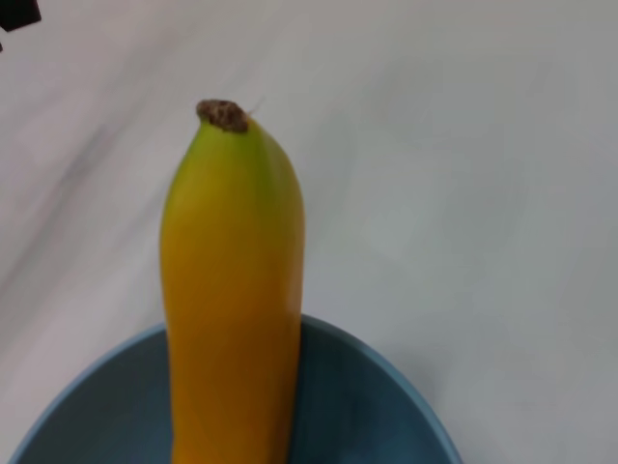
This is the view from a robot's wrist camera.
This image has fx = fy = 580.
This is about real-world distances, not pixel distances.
A straight line from pixel 491,238 to pixel 170,59 would be 26.8 cm long.
The distance between the lens and pixel 348,55 is 35.8 cm.
From the viewpoint, pixel 170,59 is farther than pixel 458,300 by approximately 15.7 cm.
distance from pixel 458,300 to pixel 435,84 is roughly 12.8 cm
When pixel 435,257 and pixel 100,310 are compared by camera distance, the farther is pixel 100,310.
